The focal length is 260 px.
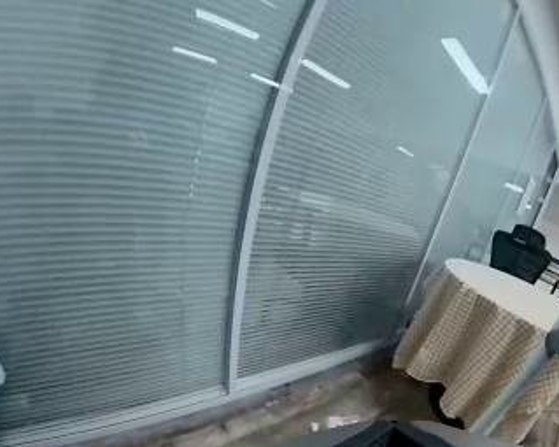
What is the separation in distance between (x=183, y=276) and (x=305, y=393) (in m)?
0.764

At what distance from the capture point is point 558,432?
0.627 meters

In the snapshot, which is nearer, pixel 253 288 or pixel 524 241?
pixel 253 288

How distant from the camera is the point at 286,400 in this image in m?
1.021

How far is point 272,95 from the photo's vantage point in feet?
2.547

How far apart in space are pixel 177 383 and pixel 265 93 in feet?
3.187

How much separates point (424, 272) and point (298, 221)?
1.022 m

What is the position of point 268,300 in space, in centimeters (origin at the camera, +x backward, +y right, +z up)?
(-98.0, -4.7, -27.7)

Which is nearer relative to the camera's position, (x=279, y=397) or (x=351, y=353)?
(x=279, y=397)

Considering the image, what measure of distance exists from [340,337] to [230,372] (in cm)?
59.4

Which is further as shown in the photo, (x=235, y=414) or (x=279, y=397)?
(x=279, y=397)

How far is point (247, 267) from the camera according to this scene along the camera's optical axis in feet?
2.922

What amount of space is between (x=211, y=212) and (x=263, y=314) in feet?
1.397

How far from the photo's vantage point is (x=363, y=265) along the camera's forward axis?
1.169 metres

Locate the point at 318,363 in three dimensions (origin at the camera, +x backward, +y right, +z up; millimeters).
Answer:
(-1220, 157, -699)

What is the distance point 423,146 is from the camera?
3.600ft

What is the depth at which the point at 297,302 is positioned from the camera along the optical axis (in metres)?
1.046

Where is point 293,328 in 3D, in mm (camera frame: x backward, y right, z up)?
(-1086, 41, -438)

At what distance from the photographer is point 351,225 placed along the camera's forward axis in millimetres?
1055

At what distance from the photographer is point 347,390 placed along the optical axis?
43.58 inches

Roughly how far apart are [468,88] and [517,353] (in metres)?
1.289
